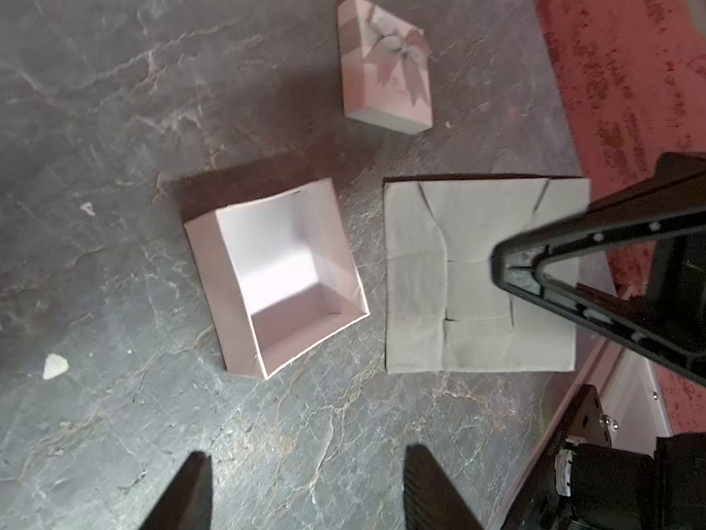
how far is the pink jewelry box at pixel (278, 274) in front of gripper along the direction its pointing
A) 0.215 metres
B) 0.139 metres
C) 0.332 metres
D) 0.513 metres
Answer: B
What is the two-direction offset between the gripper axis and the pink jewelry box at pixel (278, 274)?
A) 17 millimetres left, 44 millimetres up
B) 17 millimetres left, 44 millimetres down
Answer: B
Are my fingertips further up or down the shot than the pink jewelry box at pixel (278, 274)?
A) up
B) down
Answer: B
